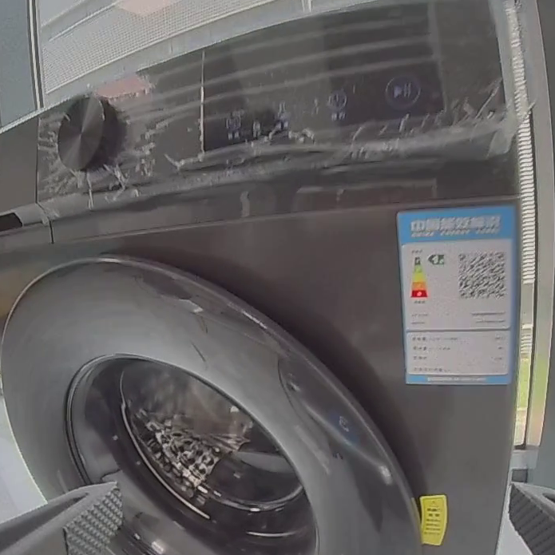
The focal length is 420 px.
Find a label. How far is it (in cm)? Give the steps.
Location: (459, 295)
Edge pixels: (402, 298), (516, 294)
Span in the image = √((516 - 402)² + (298 - 294)²) = 114 px
True span ≈ 6.7 cm
Depth = focal length · true span / span in the image = 420 · 6.7 / 114 = 24.7 cm
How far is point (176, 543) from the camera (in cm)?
45.4
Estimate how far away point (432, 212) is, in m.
0.226
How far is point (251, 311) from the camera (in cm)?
28.6
